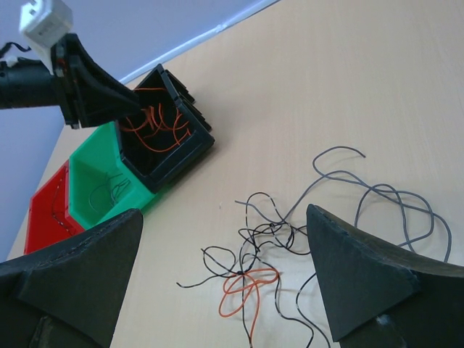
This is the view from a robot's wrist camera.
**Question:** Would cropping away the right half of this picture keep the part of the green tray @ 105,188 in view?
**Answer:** Yes.

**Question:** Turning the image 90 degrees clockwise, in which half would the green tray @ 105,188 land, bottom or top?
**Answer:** Top.

